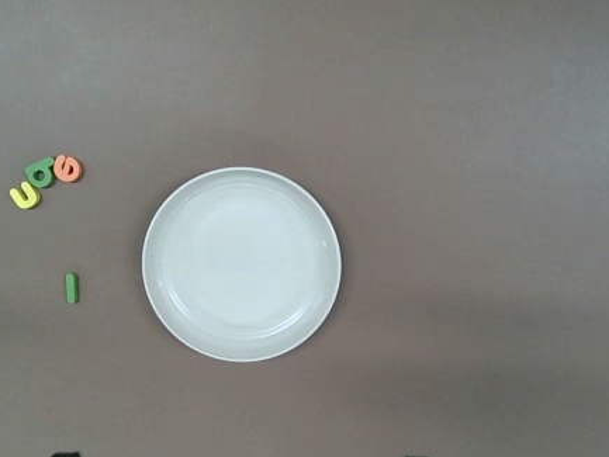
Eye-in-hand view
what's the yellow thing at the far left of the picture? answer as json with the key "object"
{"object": "a small u-shaped toy letter"}
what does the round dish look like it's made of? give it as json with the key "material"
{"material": "probably glazed ceramic"}
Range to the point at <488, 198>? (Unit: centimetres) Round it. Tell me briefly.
About 57 cm.
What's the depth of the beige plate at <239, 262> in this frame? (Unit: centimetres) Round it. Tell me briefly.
Depth: 56 cm.
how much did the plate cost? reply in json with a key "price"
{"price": "can't tell from the photo"}
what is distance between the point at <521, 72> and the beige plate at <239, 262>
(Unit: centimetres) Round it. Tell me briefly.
Roughly 34 cm in a straight line.
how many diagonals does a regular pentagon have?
a regular pentagon has five diagonals.
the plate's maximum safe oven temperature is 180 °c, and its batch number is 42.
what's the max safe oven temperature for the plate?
the plate's max safe oven temperature is 180 °c.
